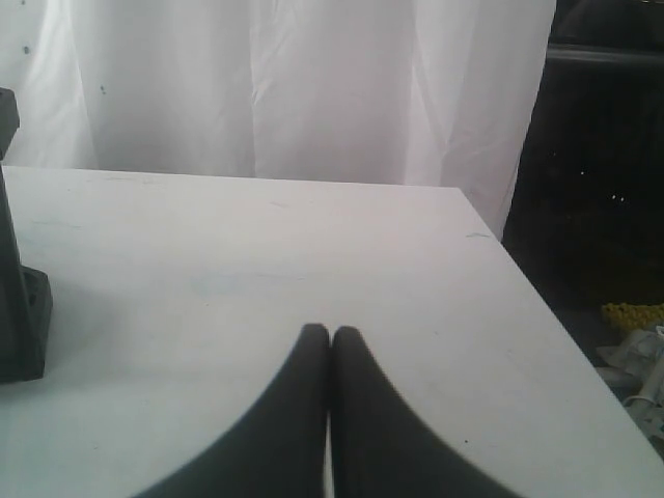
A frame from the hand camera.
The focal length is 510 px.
Guess how far the surface at (372, 186) is from the lens. Use mm. Reply in plain English. Answer: Maybe 654mm.
Guess how far the surface at (402, 155) is from the lens. Use mm. Reply in plain English. Answer: Maybe 701mm.
Guess how far the surface at (630, 471) is from the lens. Use mm. Reply in plain English. Answer: Maybe 331mm.
Guess how far the surface at (609, 95) is from the lens. Use mm. Reply in plain English. Answer: Maybe 896mm.
Guess how far the surface at (449, 278) is from the lens. Use mm. Reply in plain English. Answer: Maybe 486mm.
Guess how far the surface at (476, 379) is from the lens. Use mm. Reply in plain English. Answer: Maybe 384mm.
